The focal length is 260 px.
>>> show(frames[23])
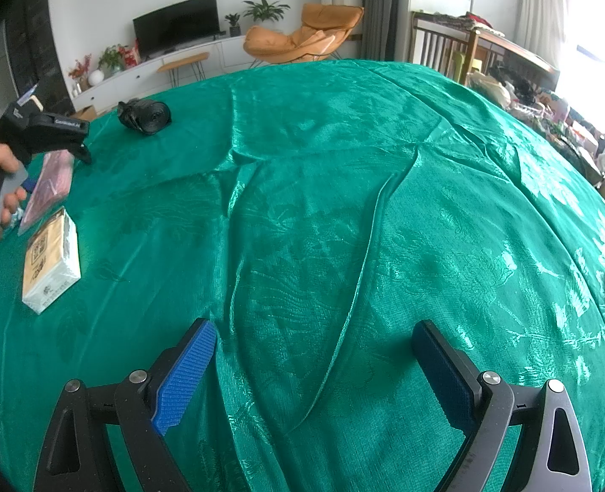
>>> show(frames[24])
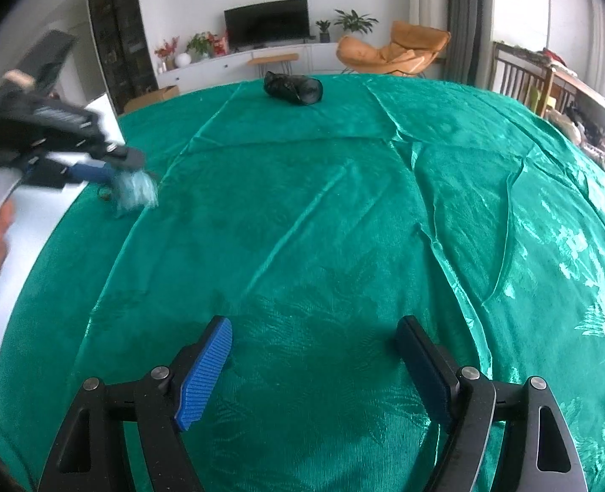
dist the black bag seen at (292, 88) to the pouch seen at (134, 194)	251 millimetres
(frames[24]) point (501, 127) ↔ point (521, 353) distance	348 millimetres
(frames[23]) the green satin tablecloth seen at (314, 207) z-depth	158 millimetres
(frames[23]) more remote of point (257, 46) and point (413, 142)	point (257, 46)
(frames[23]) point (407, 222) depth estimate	148 millimetres
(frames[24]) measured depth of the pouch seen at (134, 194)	182 millimetres
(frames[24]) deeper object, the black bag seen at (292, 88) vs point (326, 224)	the black bag seen at (292, 88)
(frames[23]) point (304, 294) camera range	122 millimetres
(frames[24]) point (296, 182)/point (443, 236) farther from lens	point (296, 182)
